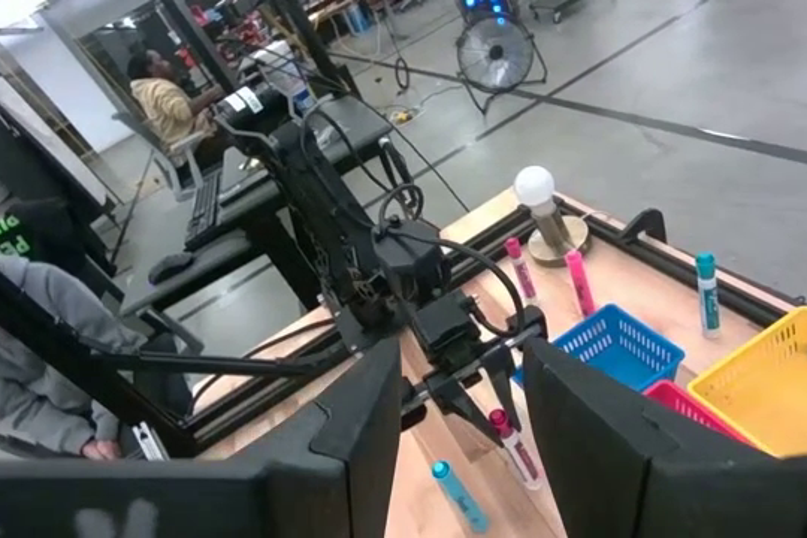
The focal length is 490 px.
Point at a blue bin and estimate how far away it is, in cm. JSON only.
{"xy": [611, 341], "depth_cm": 59.4}
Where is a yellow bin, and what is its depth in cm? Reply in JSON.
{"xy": [797, 389], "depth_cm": 47.3}
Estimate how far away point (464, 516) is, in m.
0.519
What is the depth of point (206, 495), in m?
0.036
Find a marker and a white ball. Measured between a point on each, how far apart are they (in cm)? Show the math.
Marker: at (441, 471), depth ≈ 43.6 cm
White ball: at (535, 178), depth ≈ 68.8 cm
Difference in the image plane ≈ 34.6 cm
Depth difference = 68.8 − 43.6 = 25.2 cm
Total distance = √(difference in the image plane² + depth difference²) = √(34.6² + 25.2²) = 42.8 cm
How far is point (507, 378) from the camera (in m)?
0.459
